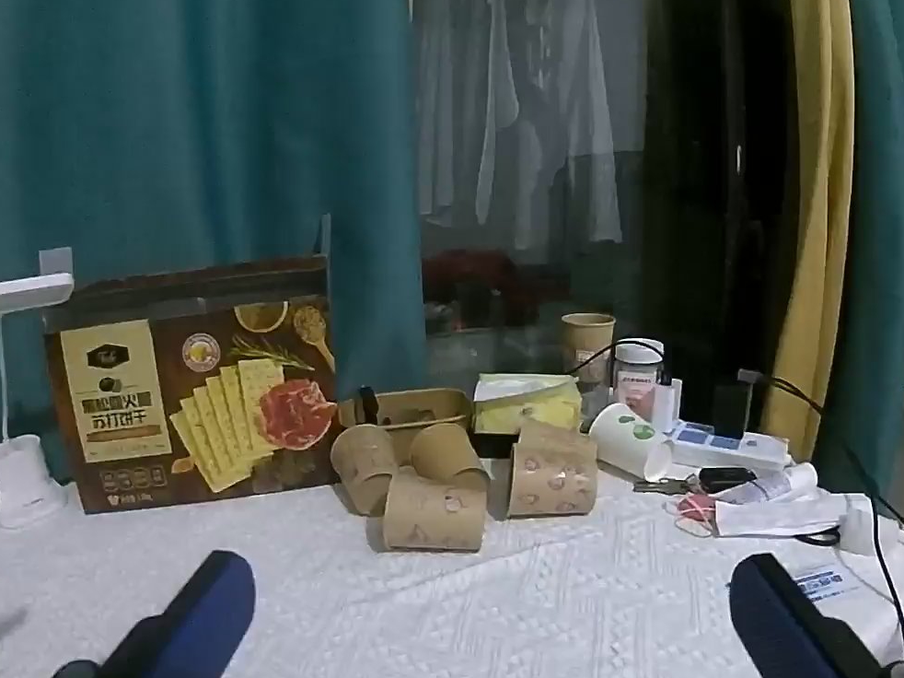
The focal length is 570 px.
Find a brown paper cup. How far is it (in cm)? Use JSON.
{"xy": [426, 514], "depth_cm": 47.7}
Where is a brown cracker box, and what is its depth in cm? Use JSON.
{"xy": [191, 385], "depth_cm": 54.0}
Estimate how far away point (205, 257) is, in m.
0.625
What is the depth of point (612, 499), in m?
0.585
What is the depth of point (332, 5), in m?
0.527
